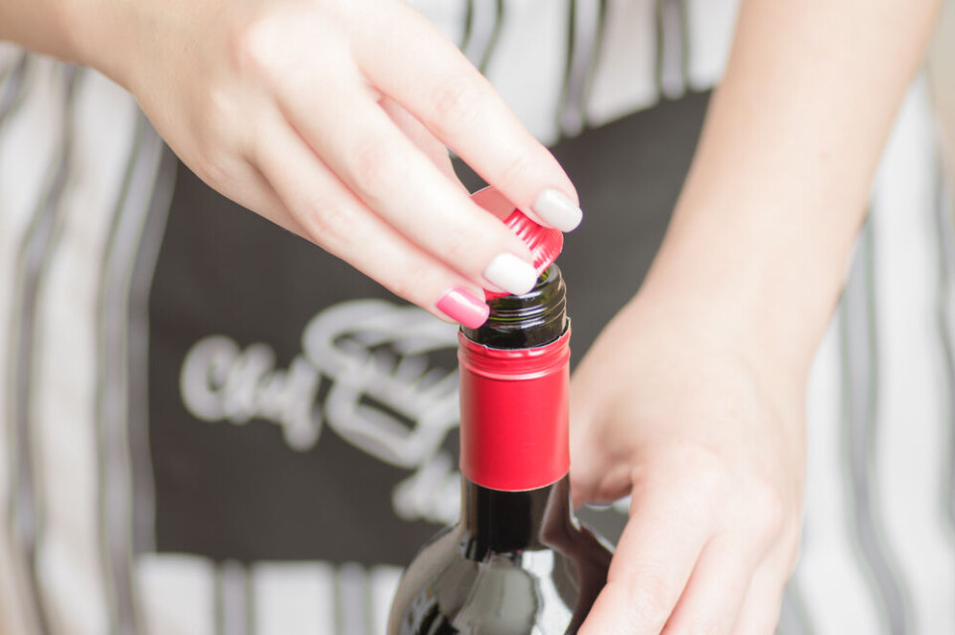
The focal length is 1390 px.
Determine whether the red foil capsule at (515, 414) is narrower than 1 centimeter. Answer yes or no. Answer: No
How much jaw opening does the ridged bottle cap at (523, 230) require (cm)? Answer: 2.8 centimeters
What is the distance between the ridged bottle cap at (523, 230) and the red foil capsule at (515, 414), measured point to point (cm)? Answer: 5.1 centimeters
